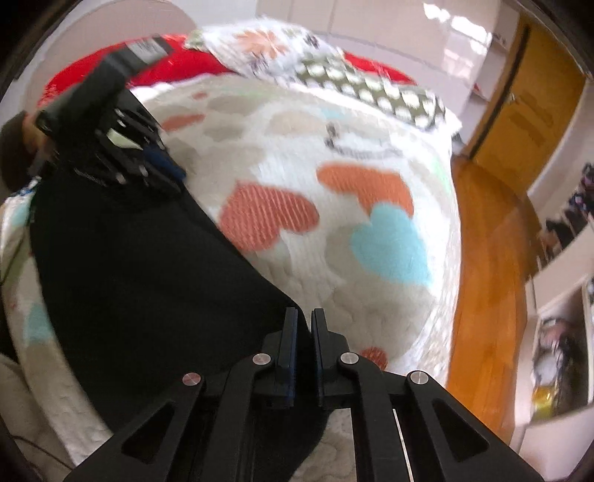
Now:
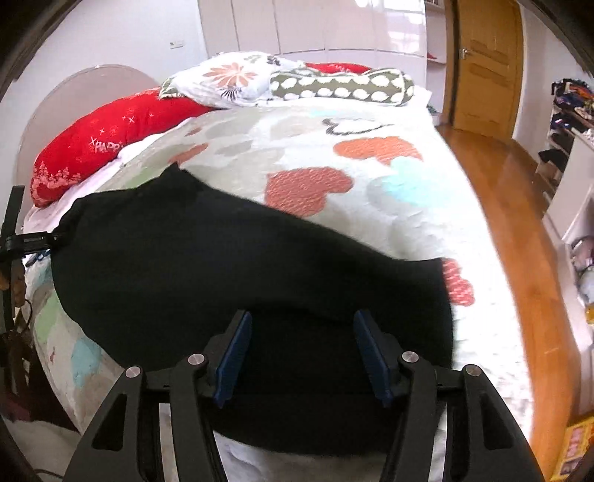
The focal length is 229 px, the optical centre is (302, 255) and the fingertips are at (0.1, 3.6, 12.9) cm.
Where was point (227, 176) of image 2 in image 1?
[200, 167]
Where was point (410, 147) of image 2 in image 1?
[405, 191]
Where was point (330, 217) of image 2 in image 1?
[273, 261]
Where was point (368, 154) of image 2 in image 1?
[353, 189]
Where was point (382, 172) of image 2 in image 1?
[356, 219]
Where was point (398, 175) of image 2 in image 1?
[372, 226]
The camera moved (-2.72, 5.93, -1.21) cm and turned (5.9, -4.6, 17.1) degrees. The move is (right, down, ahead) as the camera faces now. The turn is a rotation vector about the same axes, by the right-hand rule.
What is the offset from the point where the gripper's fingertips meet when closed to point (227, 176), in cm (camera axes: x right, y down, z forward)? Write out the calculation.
Same point in image 1: (200, 167)
Lens distortion: noticeable, but triangulation still works here
Without the rotation = (200, 167) rotated by (-5.9, 4.6, -17.1) degrees = (207, 224)
Parallax in y = 224 − 176 = 48 px
Pixels from centre = 224 − 255 = -31 px
Depth = (focal length × move down − pixels from centre × move ahead) / parallax = (229 × 5.93 − (-31) × (-1.21)) / 48 = (1357.97 − 37.51) / 48 = 1320.46 / 48 = 27.5 cm
Right of the camera ≈ -9.8 cm
Down from the camera ≈ -10.4 cm
From the fingertips = (right, down, depth) − fingertips = (-9.8, -10.4, 27.5) − (0.1, 3.6, 12.9) = (-9.9, -14.0, 14.6) cm
Is that point where the fingertips would close? no
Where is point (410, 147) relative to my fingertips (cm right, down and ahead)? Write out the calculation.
Same point in image 1: (405, 191)
Lens distortion: too large to triangulate
Estimated depth ≈ 25.6 cm
Right of the camera ≈ 14.5 cm
Down from the camera ≈ -14.6 cm
From the fingertips = (right, down, depth) − fingertips = (14.5, -14.6, 25.6) − (0.1, 3.6, 12.9) = (14.4, -18.2, 12.7) cm
Is that point where the fingertips would close? no
